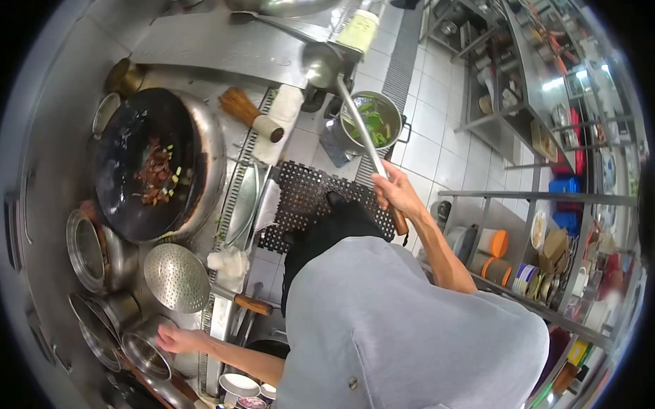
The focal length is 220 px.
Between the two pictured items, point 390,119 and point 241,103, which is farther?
point 390,119

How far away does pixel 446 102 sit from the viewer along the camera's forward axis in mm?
1444

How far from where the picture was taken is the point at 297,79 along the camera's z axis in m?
0.593

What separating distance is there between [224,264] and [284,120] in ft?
1.450

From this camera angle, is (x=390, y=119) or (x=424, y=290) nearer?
(x=424, y=290)

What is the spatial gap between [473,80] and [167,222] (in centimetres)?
218.4

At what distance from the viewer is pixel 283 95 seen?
0.568 metres

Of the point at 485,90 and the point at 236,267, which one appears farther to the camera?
the point at 485,90

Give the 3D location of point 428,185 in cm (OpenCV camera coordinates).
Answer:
(73.5, -14.2, 145.1)

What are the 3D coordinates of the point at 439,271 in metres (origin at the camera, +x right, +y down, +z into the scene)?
(0.223, 0.131, 0.373)

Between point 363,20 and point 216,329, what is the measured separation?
4.048 feet

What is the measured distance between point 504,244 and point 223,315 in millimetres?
1276

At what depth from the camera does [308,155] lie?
134.9cm

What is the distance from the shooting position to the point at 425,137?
145.5 cm

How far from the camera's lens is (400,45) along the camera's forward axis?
138.3 centimetres

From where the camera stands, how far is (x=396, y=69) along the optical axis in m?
1.397

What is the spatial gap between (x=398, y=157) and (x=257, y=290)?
1301 millimetres

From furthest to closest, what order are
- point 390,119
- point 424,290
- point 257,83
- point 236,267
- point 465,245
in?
point 465,245 > point 390,119 > point 257,83 > point 236,267 > point 424,290

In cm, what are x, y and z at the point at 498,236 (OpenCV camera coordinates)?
(84.9, 15.1, 81.7)

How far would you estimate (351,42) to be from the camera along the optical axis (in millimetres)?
594

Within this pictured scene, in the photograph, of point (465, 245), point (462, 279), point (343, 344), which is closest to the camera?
point (343, 344)

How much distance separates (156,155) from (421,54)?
1.970 metres

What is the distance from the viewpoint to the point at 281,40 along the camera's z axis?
0.559 metres
